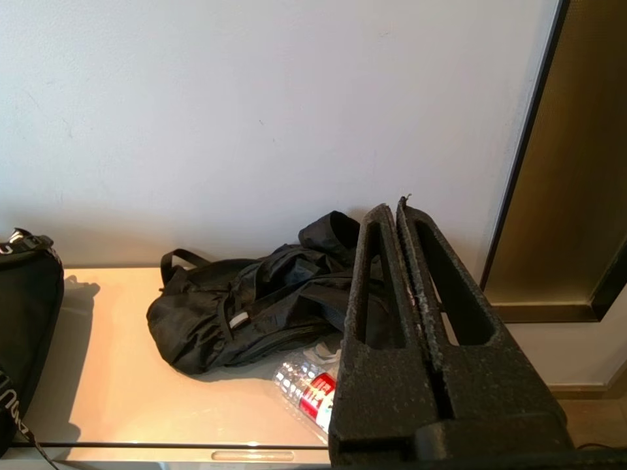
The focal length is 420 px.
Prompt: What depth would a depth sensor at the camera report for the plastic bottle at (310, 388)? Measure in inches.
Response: Approximately 23.6 inches.

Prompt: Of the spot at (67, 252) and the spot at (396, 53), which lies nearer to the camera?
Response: The spot at (396, 53).

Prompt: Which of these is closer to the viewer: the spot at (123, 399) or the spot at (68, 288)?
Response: The spot at (123, 399).

